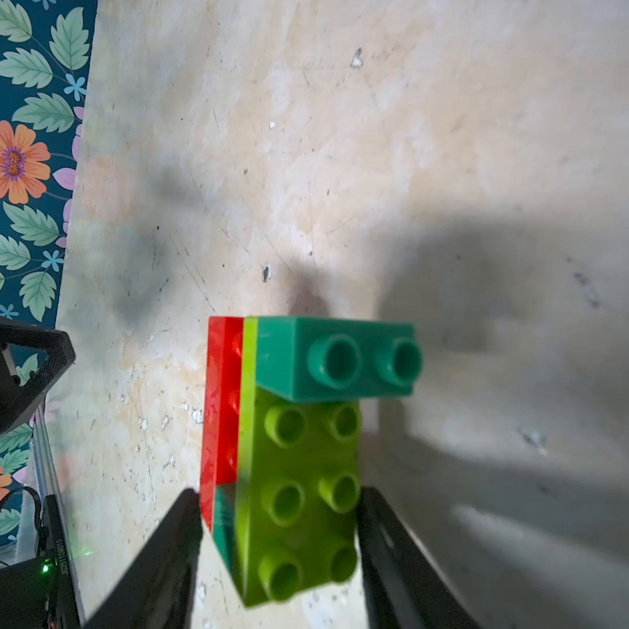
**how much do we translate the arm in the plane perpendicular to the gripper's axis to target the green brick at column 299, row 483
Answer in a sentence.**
The sideways and vertical offset from the gripper's axis to the green brick at column 299, row 483 is 0.6 cm to the right and 2.2 cm up.

